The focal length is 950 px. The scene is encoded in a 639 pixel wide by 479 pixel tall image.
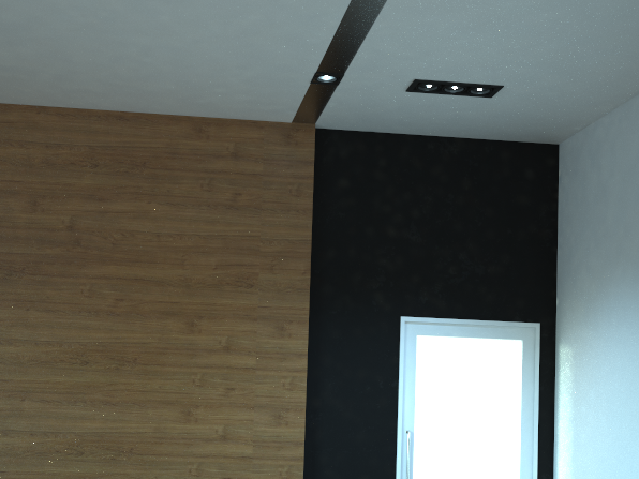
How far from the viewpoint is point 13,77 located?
6.99 m

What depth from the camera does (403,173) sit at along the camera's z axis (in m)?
8.16

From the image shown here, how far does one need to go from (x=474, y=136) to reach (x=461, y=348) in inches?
70.7

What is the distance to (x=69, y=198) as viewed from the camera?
7.55 meters

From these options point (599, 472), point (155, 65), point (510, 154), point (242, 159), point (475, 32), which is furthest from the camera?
point (510, 154)

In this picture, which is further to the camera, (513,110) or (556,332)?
(556,332)

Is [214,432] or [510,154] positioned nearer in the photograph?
[214,432]

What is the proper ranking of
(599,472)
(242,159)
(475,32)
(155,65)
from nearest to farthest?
1. (475,32)
2. (155,65)
3. (599,472)
4. (242,159)

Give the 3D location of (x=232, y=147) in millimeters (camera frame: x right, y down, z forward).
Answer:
(-718, -749, 7850)

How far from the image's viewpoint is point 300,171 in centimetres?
791

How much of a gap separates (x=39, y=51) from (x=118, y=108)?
4.14 ft

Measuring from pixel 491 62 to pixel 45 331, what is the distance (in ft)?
12.7

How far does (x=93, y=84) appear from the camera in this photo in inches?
279

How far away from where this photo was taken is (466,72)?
6.73m

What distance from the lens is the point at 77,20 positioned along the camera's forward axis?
19.5ft

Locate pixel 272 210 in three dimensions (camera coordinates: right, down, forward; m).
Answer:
(-0.38, -0.23, 7.82)

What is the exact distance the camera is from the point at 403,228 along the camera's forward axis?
8086mm

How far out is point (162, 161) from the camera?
7733 millimetres

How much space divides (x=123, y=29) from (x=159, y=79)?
933 millimetres

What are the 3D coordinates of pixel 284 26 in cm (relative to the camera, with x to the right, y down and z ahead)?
(-22, -130, 599)

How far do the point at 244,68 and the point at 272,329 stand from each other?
2.14 meters

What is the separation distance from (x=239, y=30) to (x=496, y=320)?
3471 mm

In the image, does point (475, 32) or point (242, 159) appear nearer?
point (475, 32)
